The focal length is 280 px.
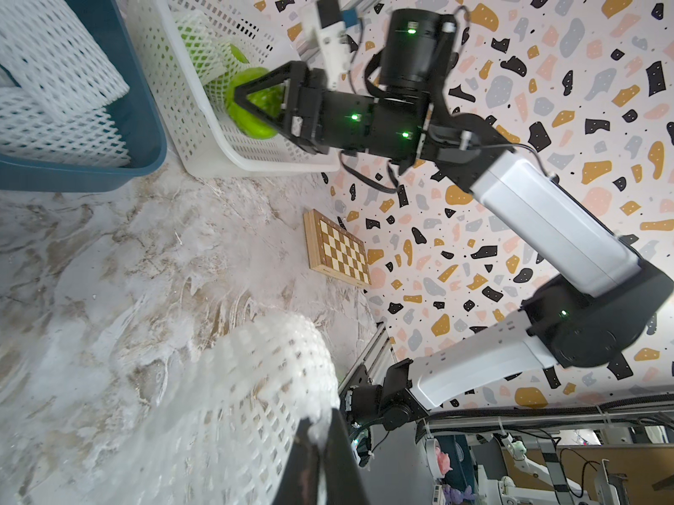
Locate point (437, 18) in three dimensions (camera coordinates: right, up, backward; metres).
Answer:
(0.090, 0.197, -0.267)

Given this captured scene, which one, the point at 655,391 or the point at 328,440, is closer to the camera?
the point at 328,440

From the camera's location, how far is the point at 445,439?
824 millimetres

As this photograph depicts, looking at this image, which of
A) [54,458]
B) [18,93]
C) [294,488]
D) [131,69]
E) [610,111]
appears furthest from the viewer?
[610,111]

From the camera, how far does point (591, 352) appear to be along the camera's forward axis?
31.6 cm

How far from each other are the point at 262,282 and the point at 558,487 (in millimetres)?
835

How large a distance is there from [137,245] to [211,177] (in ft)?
0.462

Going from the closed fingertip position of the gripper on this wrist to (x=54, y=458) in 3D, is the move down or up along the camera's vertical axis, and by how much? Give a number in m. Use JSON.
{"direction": "down", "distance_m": 0.086}

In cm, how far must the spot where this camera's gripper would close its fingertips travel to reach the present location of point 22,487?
24.2

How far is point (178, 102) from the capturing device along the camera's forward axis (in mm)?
328

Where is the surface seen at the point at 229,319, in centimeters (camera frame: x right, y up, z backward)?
(-14.1, -8.3, -36.3)

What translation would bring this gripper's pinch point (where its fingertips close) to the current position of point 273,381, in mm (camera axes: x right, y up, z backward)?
(-18, 12, -2)

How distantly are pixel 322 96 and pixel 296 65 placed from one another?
1.46 inches

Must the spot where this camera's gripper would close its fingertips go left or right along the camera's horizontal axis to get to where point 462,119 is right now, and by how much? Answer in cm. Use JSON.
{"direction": "right", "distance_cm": 12.6}

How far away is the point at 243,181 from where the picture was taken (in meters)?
0.475

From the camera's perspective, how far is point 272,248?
0.485 metres

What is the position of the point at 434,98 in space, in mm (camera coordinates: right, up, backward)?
(95, 142, -291)

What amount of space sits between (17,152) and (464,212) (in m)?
0.749

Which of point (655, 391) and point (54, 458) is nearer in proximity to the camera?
point (54, 458)

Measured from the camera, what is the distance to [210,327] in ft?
1.099

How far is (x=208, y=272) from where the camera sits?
0.358 metres

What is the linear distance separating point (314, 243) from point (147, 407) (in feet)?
1.246

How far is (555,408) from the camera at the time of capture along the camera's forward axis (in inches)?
27.04

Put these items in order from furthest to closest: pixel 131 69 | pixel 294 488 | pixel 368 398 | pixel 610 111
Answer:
pixel 610 111 → pixel 368 398 → pixel 131 69 → pixel 294 488

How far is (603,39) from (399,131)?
1.952 ft

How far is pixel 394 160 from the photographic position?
1.072 feet

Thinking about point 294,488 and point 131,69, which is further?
point 131,69
